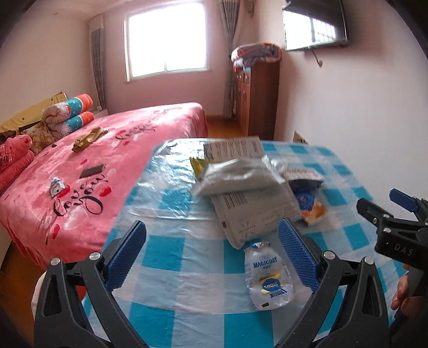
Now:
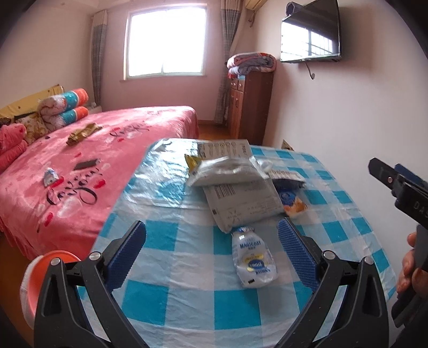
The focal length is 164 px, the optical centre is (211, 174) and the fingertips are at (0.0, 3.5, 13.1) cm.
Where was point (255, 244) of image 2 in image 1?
[270, 262]
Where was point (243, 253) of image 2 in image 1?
[257, 273]
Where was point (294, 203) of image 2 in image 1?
[313, 207]
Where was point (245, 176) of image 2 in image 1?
[258, 181]
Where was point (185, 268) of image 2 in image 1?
[193, 291]
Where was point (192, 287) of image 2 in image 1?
[200, 311]
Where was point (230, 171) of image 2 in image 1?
[240, 176]
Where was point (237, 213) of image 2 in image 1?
[250, 225]
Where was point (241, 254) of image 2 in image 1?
[254, 275]
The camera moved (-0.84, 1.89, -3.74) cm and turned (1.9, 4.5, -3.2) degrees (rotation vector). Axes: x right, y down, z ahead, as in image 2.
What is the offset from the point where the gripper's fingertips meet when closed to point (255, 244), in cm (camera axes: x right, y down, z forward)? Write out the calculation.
Match in image 1: (270, 262)
Lens distortion: too large to triangulate
Depth by eye ≈ 21.1 cm
Right of the camera ≈ 6.2 cm
Down from the camera ≈ 9.8 cm
Offset = (right, down, depth) - fingertips = (6.2, 9.8, 21.1) - (0.0, 3.5, 13.1) = (6.2, 6.3, 8.0) cm
Between the fingers? no
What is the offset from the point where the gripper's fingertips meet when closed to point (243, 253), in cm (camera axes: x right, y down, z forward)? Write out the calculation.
Match in image 1: (257, 273)
Lens distortion: too large to triangulate
Depth by eye ≈ 20.1 cm
Right of the camera ≈ 4.4 cm
Down from the camera ≈ 10.6 cm
Offset = (right, down, depth) - fingertips = (4.4, 10.6, 20.1) - (0.0, 3.5, 13.1) = (4.4, 7.1, 7.0) cm
Between the fingers? no
